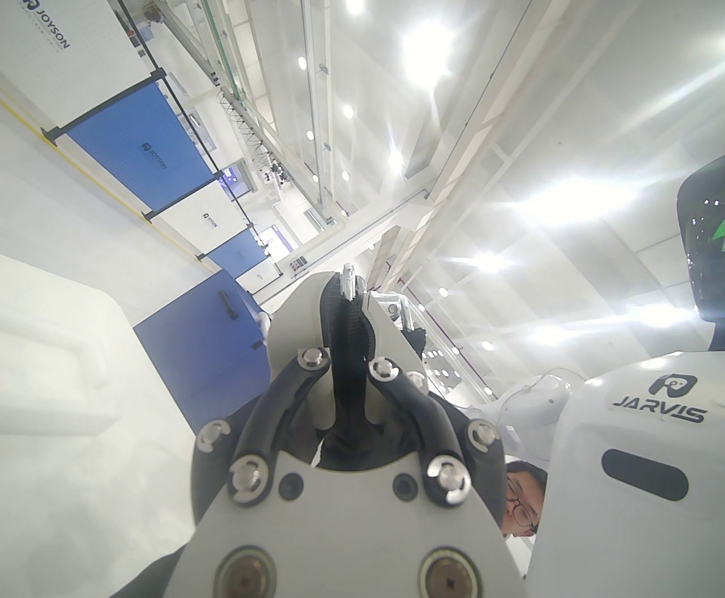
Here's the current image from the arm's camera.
Point (532, 359) sits 5.57 m from the camera.
From the viewpoint of this photo, point (413, 80) is 3.57 m away.
The depth of point (472, 116) is 3.10 m.
The scene depth at point (87, 475) is 0.29 m.
The real-world distance between point (545, 167) and point (87, 475) is approximately 4.40 m.
The estimated depth of point (545, 167) from the camera is 3.22 m.
Relative to the camera, point (124, 502) sits at a depth of 0.32 m.
